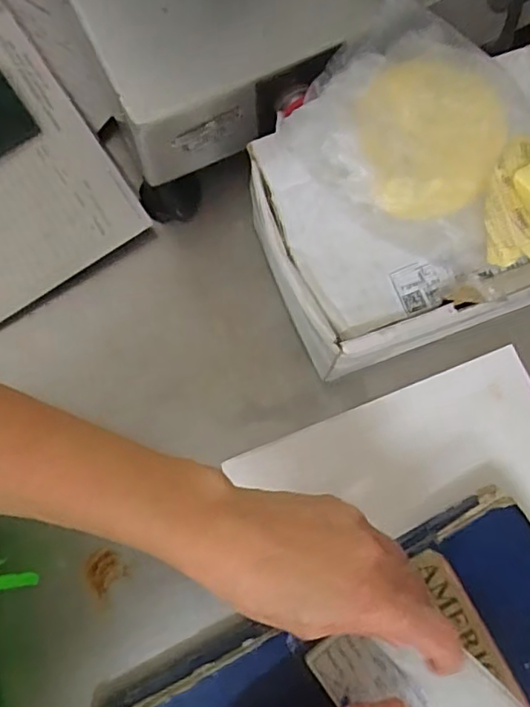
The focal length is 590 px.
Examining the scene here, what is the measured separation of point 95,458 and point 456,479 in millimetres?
232

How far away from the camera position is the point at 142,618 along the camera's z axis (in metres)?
0.38

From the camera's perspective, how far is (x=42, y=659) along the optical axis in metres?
0.39

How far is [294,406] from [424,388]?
8.8 centimetres

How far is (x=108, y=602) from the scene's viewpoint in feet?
1.25

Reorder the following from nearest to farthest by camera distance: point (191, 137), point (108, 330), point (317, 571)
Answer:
point (317, 571) < point (191, 137) < point (108, 330)

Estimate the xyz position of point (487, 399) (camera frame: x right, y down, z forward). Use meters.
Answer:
(0.148, 0.030, 0.399)

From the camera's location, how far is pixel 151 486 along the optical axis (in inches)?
10.87

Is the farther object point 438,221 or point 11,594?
point 11,594

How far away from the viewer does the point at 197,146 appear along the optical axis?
1.237 ft

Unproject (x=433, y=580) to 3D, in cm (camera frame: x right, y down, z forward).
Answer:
(9.5, 12.7, 34.5)

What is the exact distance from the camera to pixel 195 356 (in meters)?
0.41

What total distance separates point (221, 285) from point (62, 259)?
11.3cm

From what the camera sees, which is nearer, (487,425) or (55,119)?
(487,425)

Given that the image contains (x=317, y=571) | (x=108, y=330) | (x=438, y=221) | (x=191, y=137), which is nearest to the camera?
(x=317, y=571)

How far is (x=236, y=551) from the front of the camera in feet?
0.92

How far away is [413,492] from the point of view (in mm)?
383

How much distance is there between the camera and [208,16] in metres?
0.68

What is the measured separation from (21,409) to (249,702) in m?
0.21

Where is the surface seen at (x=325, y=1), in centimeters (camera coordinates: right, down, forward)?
(7.1, -41.2, 66.4)

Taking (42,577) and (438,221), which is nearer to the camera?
(438,221)

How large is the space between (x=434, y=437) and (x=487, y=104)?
0.21 metres

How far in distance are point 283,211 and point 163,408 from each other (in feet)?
0.52
